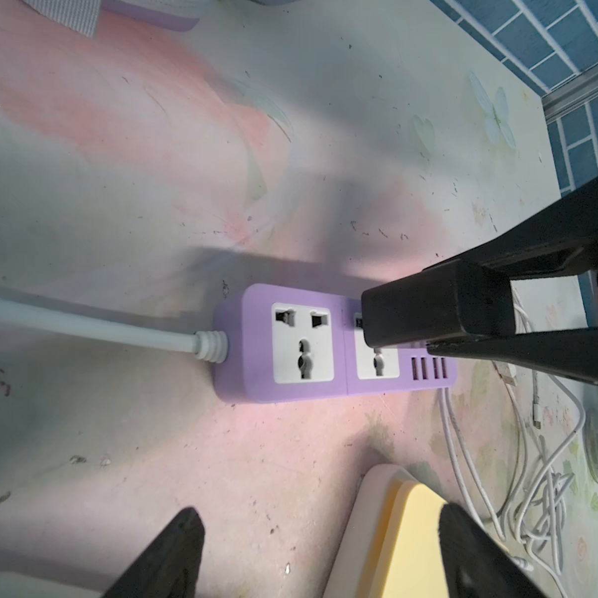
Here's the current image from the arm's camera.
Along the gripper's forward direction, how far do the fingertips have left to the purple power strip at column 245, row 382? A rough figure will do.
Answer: 5cm along the approach axis.
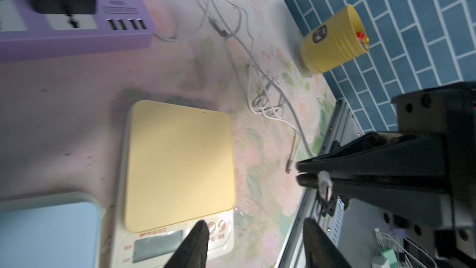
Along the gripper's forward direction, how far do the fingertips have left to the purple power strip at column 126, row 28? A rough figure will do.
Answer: 17cm along the approach axis.
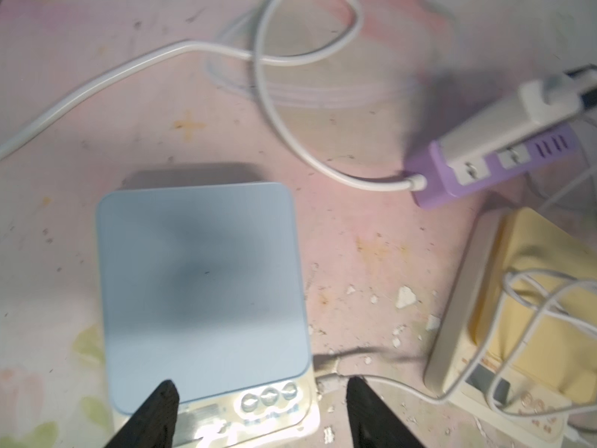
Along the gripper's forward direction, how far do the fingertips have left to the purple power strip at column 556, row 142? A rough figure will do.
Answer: 19cm along the approach axis.
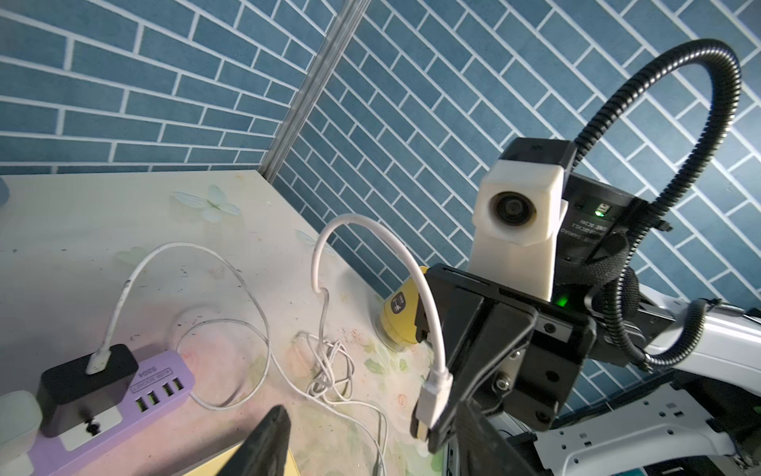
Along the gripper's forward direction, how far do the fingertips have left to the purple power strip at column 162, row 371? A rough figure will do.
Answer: 13cm along the approach axis.
